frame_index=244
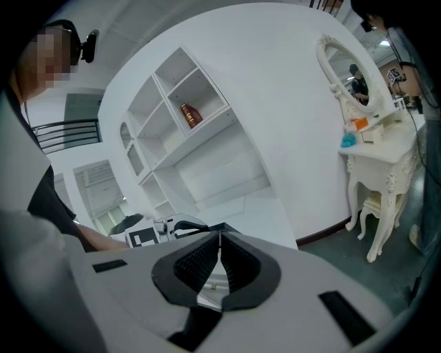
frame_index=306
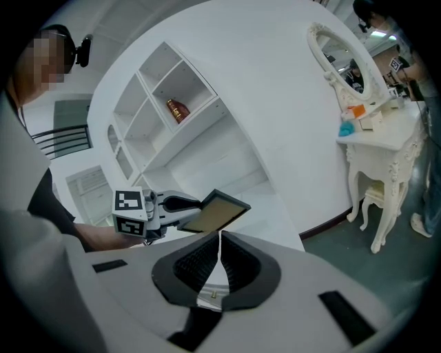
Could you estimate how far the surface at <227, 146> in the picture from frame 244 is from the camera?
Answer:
73.1 cm.
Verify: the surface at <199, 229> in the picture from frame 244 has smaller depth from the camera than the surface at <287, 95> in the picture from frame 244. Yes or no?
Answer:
Yes.
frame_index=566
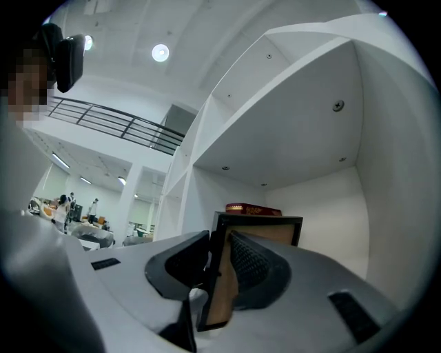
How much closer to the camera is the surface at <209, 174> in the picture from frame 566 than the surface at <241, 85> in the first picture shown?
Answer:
34.8 cm.
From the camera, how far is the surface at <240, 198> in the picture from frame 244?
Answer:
75.6 cm.
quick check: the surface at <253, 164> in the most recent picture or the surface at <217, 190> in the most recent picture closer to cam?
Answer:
The surface at <253, 164> in the most recent picture.
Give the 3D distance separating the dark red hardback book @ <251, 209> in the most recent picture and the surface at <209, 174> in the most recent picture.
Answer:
10.7 cm.
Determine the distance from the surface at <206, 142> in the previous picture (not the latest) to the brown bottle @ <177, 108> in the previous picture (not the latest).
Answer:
28.8 cm.
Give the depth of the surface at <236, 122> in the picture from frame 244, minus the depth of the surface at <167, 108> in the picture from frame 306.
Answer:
15.0 cm.
